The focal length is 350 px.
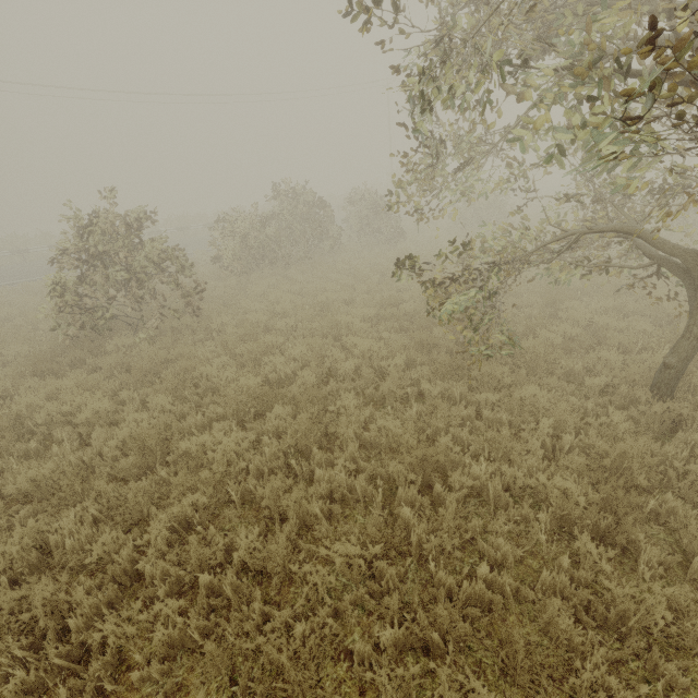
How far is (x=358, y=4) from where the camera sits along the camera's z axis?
3.66 metres

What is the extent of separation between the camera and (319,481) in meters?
4.63

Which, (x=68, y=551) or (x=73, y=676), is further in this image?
(x=68, y=551)

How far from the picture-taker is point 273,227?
14.8 metres

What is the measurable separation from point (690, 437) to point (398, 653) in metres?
4.93

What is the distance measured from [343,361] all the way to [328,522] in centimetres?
356

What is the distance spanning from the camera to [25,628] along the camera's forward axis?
3.54 meters

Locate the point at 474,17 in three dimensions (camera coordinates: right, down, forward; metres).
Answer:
(1.49, -3.91, 4.12)

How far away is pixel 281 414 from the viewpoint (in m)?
5.73

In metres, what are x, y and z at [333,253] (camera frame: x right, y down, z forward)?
(-0.79, -4.74, 17.34)

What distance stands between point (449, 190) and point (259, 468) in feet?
19.2

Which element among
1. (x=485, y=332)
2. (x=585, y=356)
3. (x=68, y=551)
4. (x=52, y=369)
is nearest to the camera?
(x=68, y=551)

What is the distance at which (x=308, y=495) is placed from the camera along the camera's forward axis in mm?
4293

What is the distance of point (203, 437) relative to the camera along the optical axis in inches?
196

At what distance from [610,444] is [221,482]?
5.16 meters

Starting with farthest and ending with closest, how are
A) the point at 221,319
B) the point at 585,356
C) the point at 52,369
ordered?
the point at 221,319
the point at 52,369
the point at 585,356

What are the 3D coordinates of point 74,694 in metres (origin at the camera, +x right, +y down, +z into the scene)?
(-2.35, 2.96, 2.99)

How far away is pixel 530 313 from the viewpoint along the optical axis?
29.1 feet

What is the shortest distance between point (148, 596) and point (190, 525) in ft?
2.94

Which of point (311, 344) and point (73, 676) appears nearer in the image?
point (73, 676)

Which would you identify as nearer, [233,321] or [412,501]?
[412,501]

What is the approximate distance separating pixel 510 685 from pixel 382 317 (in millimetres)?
7335

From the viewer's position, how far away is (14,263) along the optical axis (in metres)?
24.2
